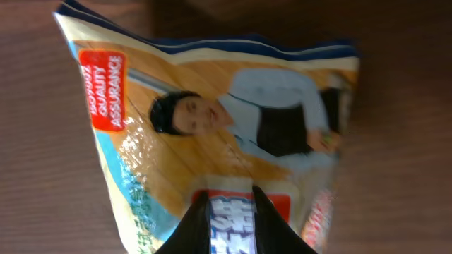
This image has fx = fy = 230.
Aligning with the bag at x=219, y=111. Lateral correction? Vertical correction?
1) left: 0.2cm, then up: 3.9cm
2) left: 0.2cm, then down: 3.9cm
-> 1
Forward gap along the gripper's axis between gripper tips and the bag, in centimetres?
-> 1.1cm
